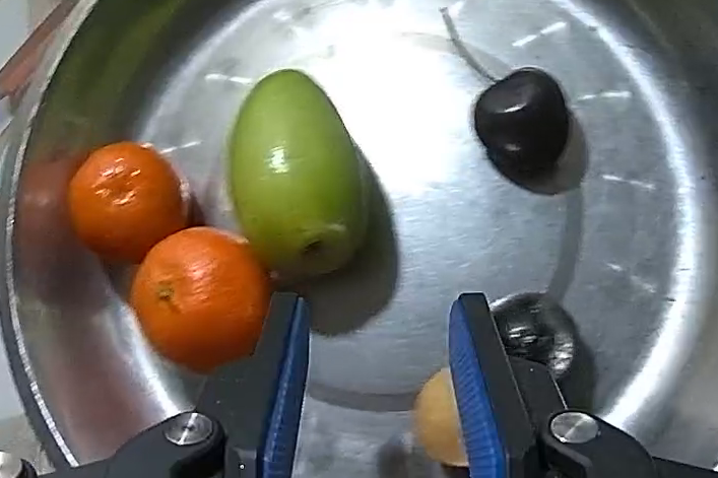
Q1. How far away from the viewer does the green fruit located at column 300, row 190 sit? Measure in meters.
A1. 0.151 m.

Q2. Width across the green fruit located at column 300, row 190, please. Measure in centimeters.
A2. Around 3.4 cm, I'd say.

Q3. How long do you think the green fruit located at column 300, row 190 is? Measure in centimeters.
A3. Somewhere around 5.5 cm.

